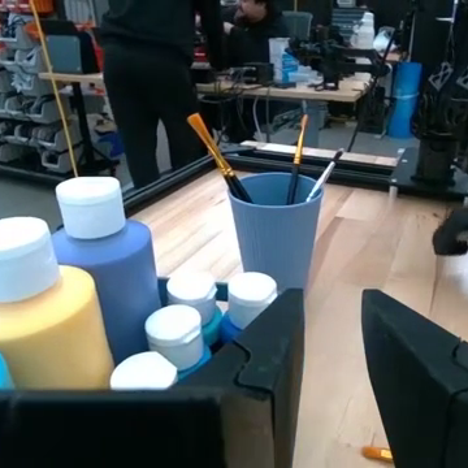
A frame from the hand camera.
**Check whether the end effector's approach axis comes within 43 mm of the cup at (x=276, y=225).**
no

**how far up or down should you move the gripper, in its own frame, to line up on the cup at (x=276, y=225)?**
down: 54 mm

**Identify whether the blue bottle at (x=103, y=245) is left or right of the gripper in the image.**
left

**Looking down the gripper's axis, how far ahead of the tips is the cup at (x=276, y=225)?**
233 mm

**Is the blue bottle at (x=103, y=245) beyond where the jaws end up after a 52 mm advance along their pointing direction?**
yes

